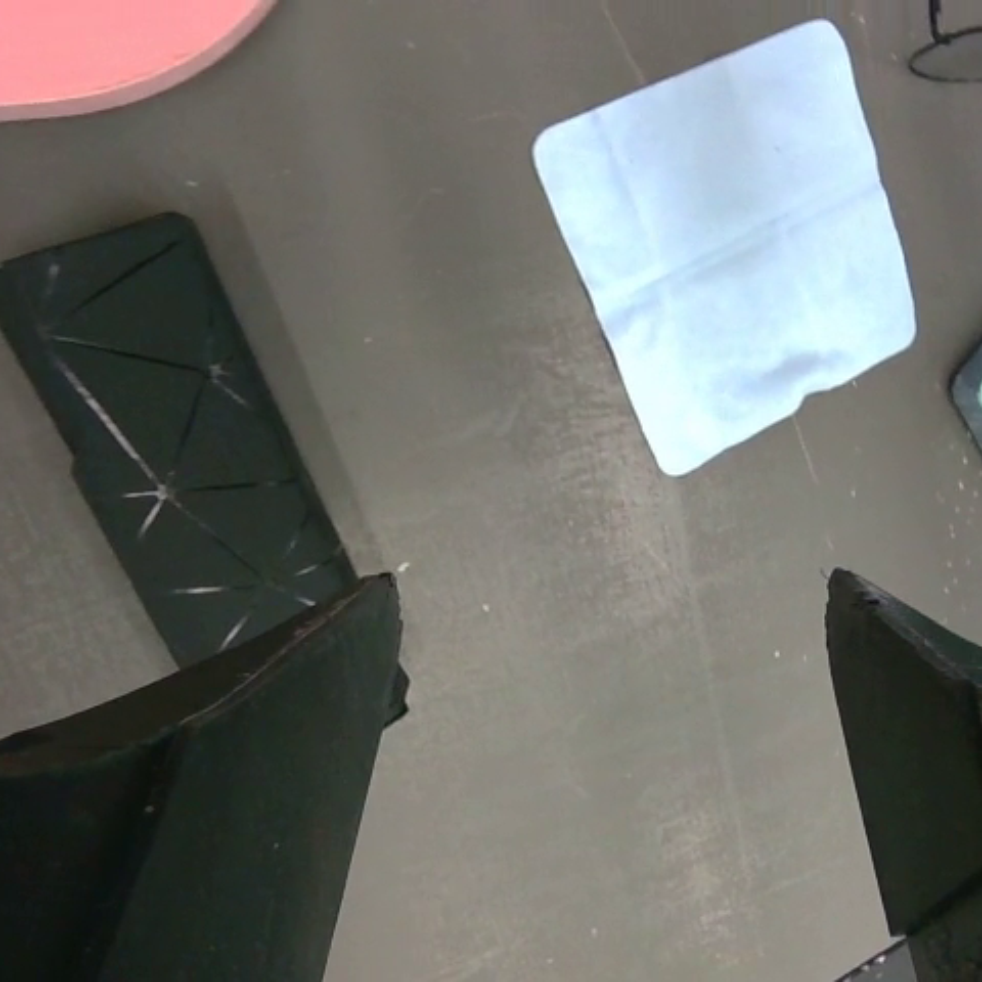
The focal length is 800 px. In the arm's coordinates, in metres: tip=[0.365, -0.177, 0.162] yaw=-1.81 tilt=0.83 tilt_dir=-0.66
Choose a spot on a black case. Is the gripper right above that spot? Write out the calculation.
Black case: pixel (164, 430)
Spot straight below the gripper: (446, 496)
Offset right in the image: about -0.083 m
Offset up in the image: about 0.027 m
Image right, in the arm's axes = (cos(yaw), sin(yaw)) = (cos(-1.81), sin(-1.81)) = (-0.237, -0.972)
Image up, in the arm's axes = (-sin(yaw), cos(yaw)) = (0.972, -0.237)
Move = offset right * image right + offset up * image up = -0.083 * (-0.237, -0.972) + 0.027 * (0.972, -0.237) = (0.046, 0.074) m
New position = tip + move = (0.365, -0.177) + (0.046, 0.074) = (0.411, -0.103) m
Length of the move = sqrt(0.046^2 + 0.074^2) = 0.087 m
Lined up (within 0.02 m)? 0.087 >= 0.02, so no
